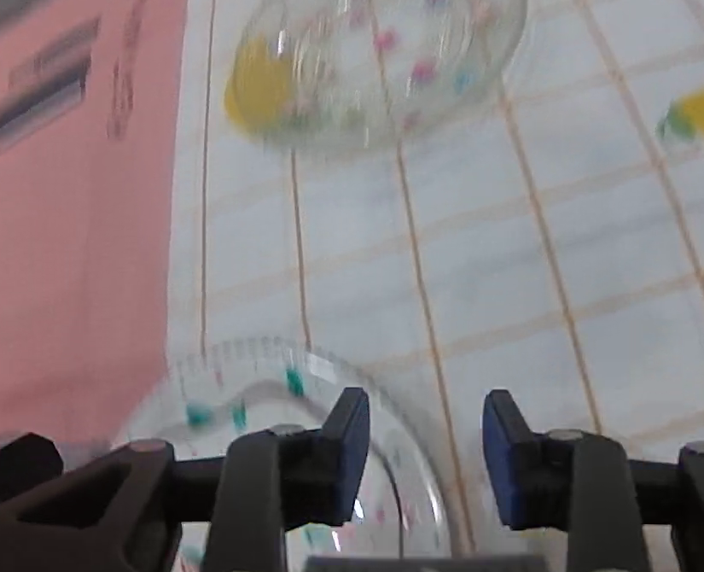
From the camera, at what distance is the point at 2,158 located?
40.5 cm

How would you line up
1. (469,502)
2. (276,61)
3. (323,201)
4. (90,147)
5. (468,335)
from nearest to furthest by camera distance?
(469,502)
(468,335)
(323,201)
(276,61)
(90,147)

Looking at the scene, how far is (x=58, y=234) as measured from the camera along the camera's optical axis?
0.342 m

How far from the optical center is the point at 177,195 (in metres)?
0.312

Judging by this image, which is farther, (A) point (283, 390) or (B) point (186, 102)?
(B) point (186, 102)

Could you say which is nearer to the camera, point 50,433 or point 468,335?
point 468,335

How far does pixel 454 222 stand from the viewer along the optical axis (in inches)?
9.65

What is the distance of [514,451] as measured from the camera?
0.317 feet

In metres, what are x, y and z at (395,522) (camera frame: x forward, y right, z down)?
(0.212, 0.014, 0.082)

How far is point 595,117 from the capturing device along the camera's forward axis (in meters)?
0.236

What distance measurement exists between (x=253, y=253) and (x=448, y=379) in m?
0.106

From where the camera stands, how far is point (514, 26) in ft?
0.883

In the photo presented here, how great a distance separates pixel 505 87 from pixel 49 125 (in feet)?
0.999

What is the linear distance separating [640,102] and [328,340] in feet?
0.515

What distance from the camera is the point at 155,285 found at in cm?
29.6

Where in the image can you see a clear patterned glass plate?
[267, 387]

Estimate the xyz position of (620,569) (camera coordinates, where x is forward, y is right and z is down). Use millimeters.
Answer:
(58, 27, 30)

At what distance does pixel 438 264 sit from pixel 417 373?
0.043 m
